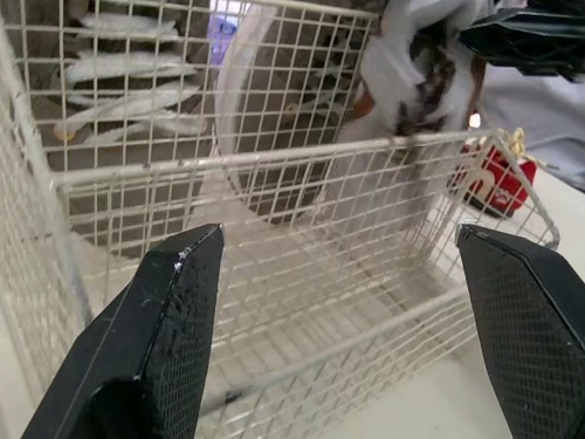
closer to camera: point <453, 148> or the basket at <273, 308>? Point <453, 148>
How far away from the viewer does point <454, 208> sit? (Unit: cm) 32.0 centimetres
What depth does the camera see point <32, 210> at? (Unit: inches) 5.6 inches
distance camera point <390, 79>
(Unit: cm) 23.4 centimetres
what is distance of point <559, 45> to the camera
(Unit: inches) 9.0 inches
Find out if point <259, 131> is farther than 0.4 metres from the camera No
